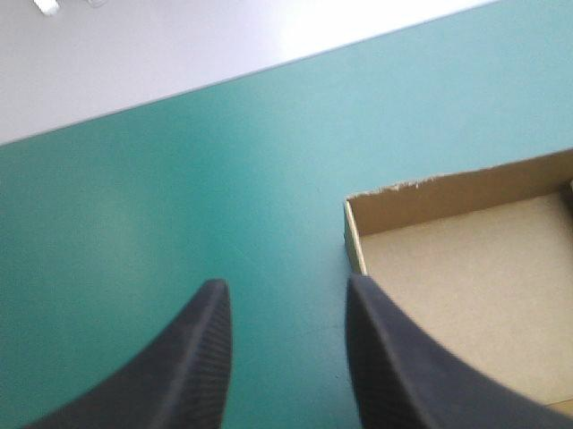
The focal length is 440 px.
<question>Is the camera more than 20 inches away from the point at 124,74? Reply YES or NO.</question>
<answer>YES</answer>
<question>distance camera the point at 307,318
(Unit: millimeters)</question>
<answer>The distance from the camera to the point at 307,318 is 440 millimeters.</answer>
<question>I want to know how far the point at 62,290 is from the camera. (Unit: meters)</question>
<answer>The depth of the point at 62,290 is 0.495 meters.</answer>
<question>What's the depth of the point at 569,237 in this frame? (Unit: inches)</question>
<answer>The distance from the camera to the point at 569,237 is 16.8 inches.</answer>
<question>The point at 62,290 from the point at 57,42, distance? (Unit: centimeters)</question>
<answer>The 3D distance between the point at 62,290 and the point at 57,42 comes to 40.0 centimeters.</answer>
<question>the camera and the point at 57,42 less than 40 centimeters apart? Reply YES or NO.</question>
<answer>NO</answer>
